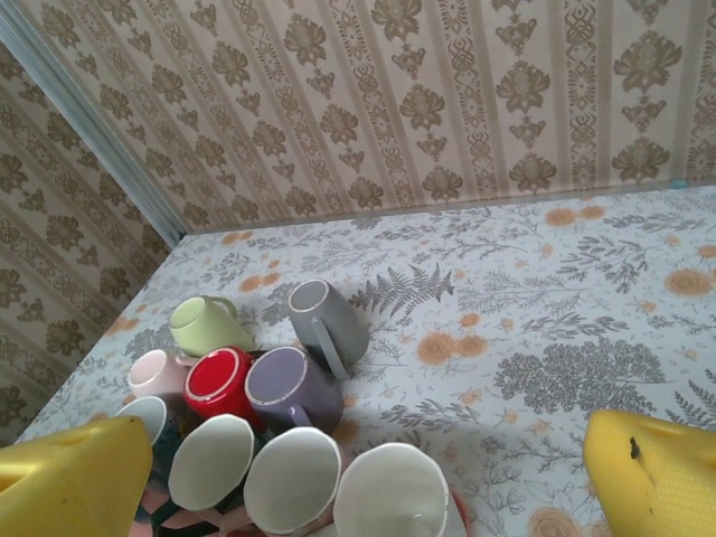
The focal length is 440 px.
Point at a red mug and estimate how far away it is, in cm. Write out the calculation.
Pixel: (215, 380)
Edges: (184, 399), (244, 388)
Apparent size = sqrt((244 - 184)^2 + (399 - 388)^2) = 61 px
True size ≈ 6.9 cm
Distance = focal length * true size / apparent size = 440 * 6.9 / 61 = 49.8 cm
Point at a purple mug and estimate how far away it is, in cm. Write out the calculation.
Pixel: (289, 391)
Edges: (257, 360), (329, 433)
Apparent size = sqrt((329 - 257)^2 + (433 - 360)^2) = 103 px
True size ≈ 11.3 cm
Distance = focal length * true size / apparent size = 440 * 11.3 / 103 = 48.3 cm
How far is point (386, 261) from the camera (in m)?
0.671
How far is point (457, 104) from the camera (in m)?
0.628
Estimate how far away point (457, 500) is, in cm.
38.5
